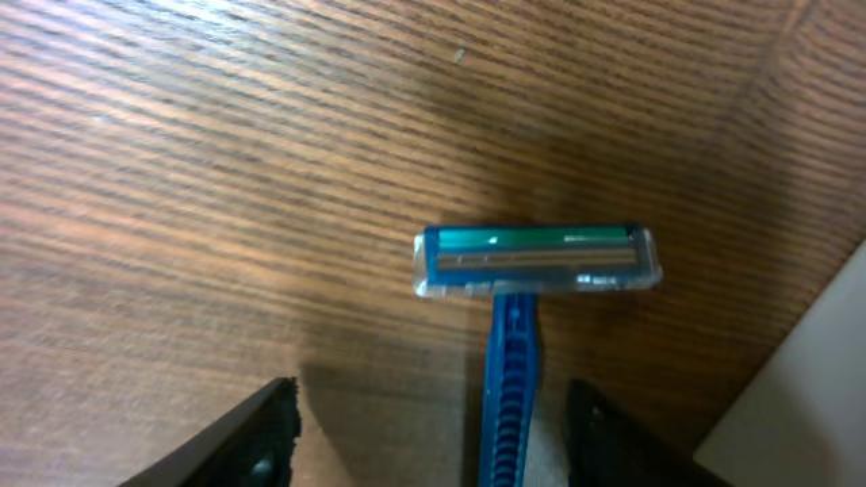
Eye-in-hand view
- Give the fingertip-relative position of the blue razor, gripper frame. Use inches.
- 0.6 inches right, 1.4 inches up and 0.1 inches back
